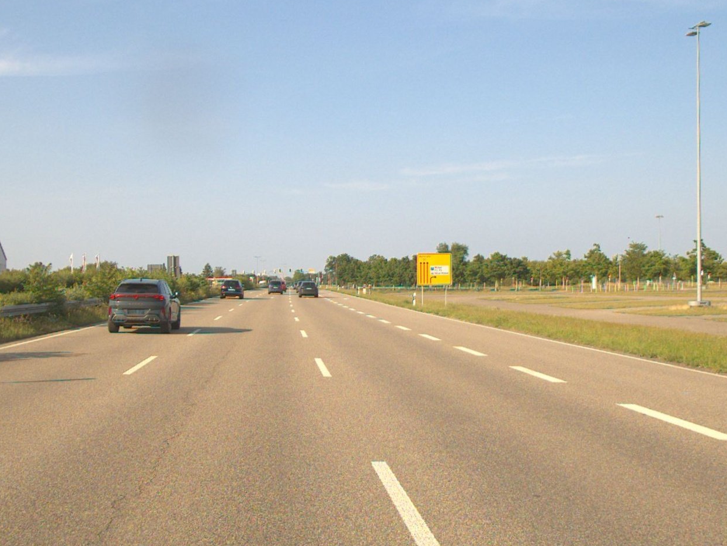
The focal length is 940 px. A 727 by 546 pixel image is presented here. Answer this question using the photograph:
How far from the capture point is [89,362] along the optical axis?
714 inches

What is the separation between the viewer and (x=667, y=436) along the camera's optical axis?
10.0 meters

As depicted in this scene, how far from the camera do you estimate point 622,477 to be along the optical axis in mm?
7791

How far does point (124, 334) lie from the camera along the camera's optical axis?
90.4 ft

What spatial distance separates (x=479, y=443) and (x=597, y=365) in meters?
10.3

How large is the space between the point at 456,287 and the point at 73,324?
1593 inches

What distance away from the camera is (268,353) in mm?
20928

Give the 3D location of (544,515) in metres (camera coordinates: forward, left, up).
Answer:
(6.44, -1.23, -1.58)

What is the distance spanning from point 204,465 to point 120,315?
19462 mm

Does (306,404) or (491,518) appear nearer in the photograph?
(491,518)

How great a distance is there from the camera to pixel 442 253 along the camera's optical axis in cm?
6879

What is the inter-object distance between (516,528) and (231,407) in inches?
246

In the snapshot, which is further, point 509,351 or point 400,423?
point 509,351

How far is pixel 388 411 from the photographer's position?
11.6 meters

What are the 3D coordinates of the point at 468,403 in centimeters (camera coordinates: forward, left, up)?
(1264, -140, -167)

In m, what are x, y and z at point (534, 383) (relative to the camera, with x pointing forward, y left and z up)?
(15.14, -2.73, -1.69)

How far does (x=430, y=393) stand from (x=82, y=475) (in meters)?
7.11

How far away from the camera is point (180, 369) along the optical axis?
55.2 ft

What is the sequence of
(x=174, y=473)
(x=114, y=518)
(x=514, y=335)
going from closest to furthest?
(x=114, y=518) < (x=174, y=473) < (x=514, y=335)

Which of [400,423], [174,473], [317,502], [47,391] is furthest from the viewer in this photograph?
[47,391]

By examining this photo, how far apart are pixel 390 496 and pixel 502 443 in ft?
8.83

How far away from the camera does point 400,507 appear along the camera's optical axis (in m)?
6.61

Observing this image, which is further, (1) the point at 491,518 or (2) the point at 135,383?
(2) the point at 135,383
